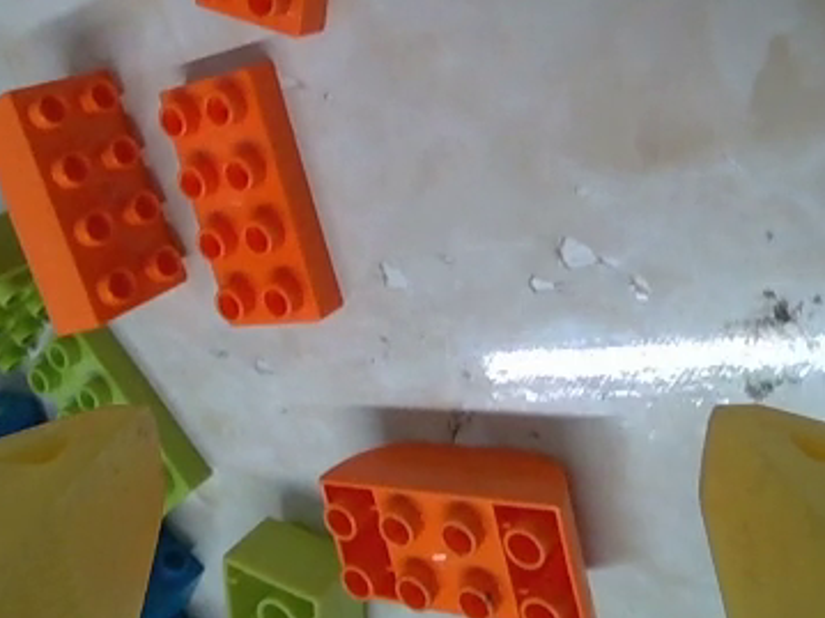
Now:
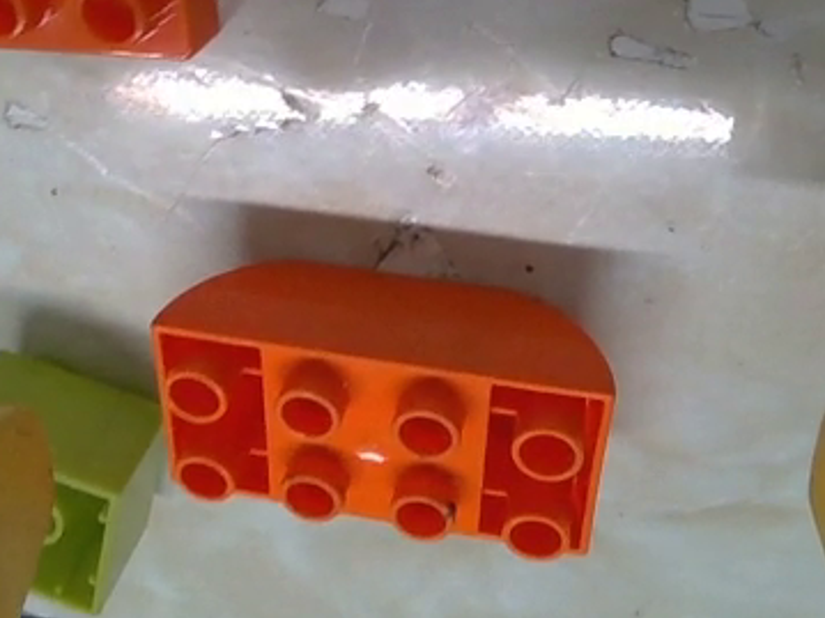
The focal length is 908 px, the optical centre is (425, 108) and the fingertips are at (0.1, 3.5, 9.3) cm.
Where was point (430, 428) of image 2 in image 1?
[456, 533]
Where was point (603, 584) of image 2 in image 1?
out of view
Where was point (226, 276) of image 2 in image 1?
[368, 452]
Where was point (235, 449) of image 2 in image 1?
[372, 562]
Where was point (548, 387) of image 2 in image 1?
[521, 503]
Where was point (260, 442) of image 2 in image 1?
[387, 558]
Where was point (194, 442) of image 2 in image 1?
[347, 555]
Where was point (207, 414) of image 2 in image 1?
[347, 534]
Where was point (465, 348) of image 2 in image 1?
[477, 482]
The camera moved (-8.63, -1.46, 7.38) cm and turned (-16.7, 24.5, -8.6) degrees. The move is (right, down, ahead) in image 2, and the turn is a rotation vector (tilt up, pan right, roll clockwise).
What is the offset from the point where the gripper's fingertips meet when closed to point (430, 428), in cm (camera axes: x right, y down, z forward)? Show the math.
Same point in image 1: (456, 533)
Lens distortion: small
With the camera's turn undone = (456, 533) rotated by (16.7, -24.5, 8.6) degrees = (16, 233)
Shift in x = 16 - 430 = -414 px
Pixels from centre = 16 - 425 = -409 px
Depth = (focal length * move right - pixels from centre * move ahead) / shift = (908 * (-8.63) - (-409) * 7.38) / (-414) = (-7836.04 - (-3018.42)) / (-414) = -4817.62 / (-414) = 11.6 cm
Right of the camera = (x - centre x) * depth / focal length = (430 - 425) * 11.6 / 908 = 0.1 cm
Down from the camera = (y - centre y) * depth / focal length = (428 - 108) * 11.6 / 908 = 4.1 cm
From the fingertips = (right, down, depth) - fingertips = (0.1, 4.1, 11.6) - (0.1, 3.5, 9.3) = (0.0, 0.6, 2.3) cm
Would the fingertips close on that exact spot? no
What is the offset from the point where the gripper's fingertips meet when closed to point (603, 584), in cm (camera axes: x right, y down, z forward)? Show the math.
Same point in image 1: out of view, so can't triangulate
Depth ≈ 15.8 cm
Right of the camera = (x - centre x) * depth / focal length = (603 - 425) * 15.8 / 908 = 3.1 cm
Down from the camera = (y - centre y) * depth / focal length = (584 - 108) * 15.8 / 908 = 8.3 cm
From the fingertips = (right, down, depth) - fingertips = (3.1, 8.3, 15.8) - (0.1, 3.5, 9.3) = (3.0, 4.8, 6.5) cm
Would the fingertips close on that exact spot? no
